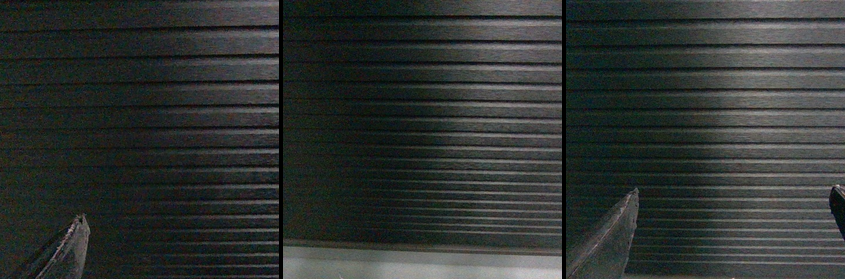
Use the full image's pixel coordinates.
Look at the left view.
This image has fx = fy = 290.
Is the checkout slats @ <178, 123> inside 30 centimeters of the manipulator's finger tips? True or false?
true
